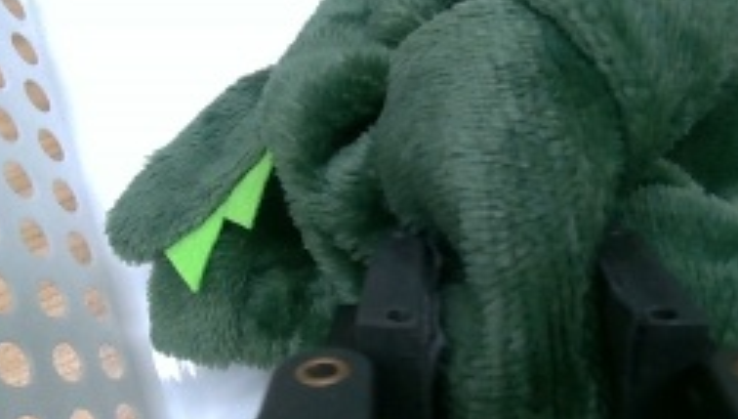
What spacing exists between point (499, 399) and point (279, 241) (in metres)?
0.062

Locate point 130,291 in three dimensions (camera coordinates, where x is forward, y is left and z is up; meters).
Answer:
(0.166, 0.060, -0.021)

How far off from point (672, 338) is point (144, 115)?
0.150 meters

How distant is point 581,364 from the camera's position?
0.075 meters

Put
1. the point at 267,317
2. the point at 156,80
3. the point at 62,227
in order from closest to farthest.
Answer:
the point at 267,317 → the point at 62,227 → the point at 156,80

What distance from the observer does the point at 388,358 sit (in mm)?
71

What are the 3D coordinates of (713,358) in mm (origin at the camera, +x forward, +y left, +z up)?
(67, -39, -17)

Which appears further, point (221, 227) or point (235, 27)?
point (235, 27)

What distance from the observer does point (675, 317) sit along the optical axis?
2.69 inches

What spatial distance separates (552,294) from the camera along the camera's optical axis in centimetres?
7.4

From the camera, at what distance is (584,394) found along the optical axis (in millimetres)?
75

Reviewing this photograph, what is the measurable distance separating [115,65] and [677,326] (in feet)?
0.537

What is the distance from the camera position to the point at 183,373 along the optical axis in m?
0.160

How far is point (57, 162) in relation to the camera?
16.5 cm

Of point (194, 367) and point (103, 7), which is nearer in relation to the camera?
point (194, 367)

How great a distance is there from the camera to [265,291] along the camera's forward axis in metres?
0.120

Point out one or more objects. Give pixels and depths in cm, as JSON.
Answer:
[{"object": "cloth", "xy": [519, 177], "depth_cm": 7.4}, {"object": "small bright green tag", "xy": [218, 227], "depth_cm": 11.9}]

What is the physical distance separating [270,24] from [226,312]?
89mm
